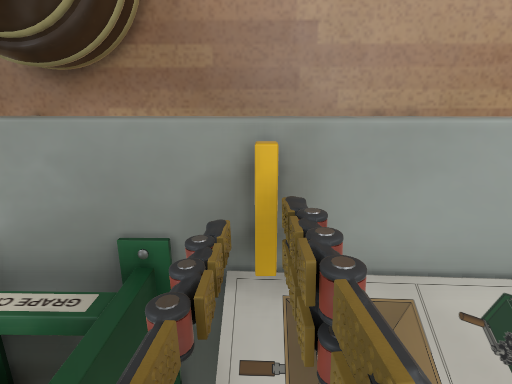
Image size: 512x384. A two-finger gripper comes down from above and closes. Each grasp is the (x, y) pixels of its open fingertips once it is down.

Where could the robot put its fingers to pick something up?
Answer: [[241, 201], [289, 202]]

